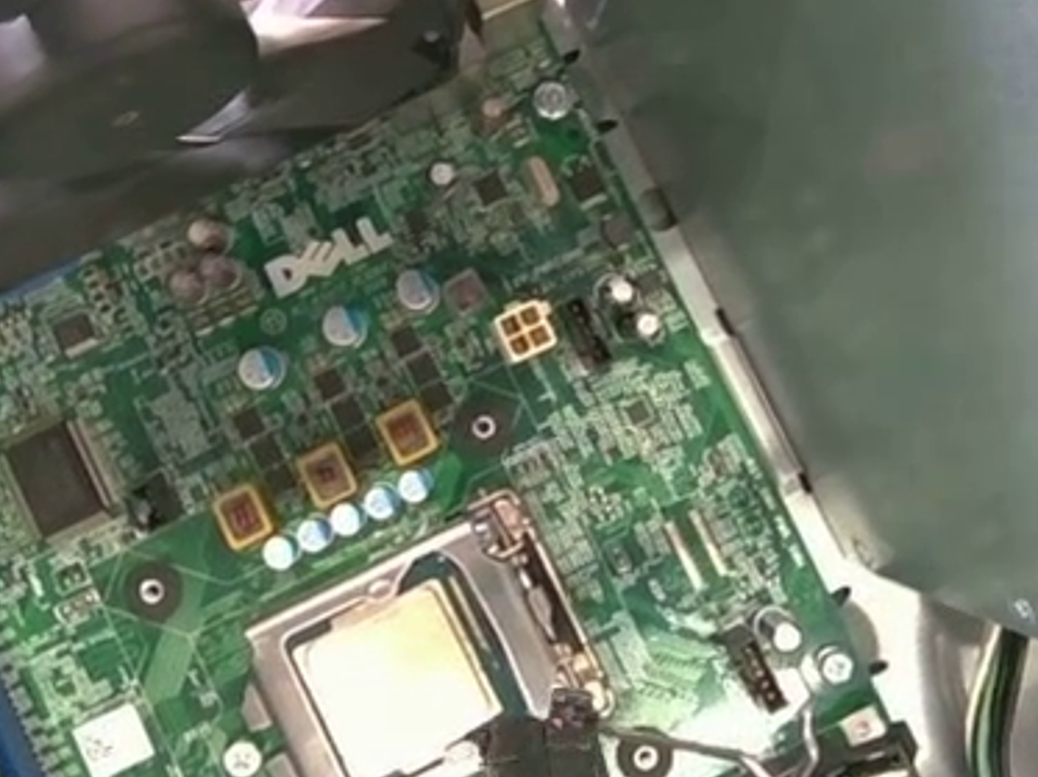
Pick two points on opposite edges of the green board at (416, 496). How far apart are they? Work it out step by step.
Physical span ≈ 15.9 cm
Edges: (3, 671), (716, 370)
Span in the image = √((716 − 3)² + (671 − 370)²) = 774 px
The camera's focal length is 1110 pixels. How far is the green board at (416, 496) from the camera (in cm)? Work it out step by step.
Distance = focal length × physical span ÷ span in the image = 1110 × 15.9 ÷ 774 = 22.8 cm
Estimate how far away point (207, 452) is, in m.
0.227
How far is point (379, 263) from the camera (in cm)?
23.2
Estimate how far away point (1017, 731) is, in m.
0.240
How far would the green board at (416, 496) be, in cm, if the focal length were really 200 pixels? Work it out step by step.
Distance = focal length × physical span ÷ span in the image = 200 × 15.9 ÷ 774 = 4.1 cm
